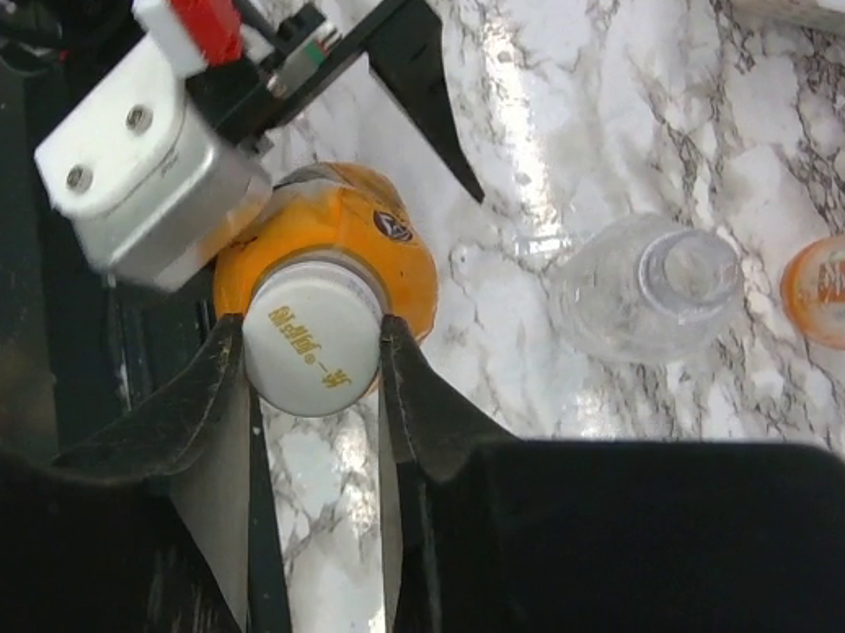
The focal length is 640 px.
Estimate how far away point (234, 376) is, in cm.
10.6
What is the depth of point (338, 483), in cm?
42.9
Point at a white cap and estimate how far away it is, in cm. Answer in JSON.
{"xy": [315, 315], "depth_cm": 13.6}
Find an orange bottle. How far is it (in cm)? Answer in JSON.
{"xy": [822, 283], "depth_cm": 33.0}
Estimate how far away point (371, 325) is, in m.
0.14
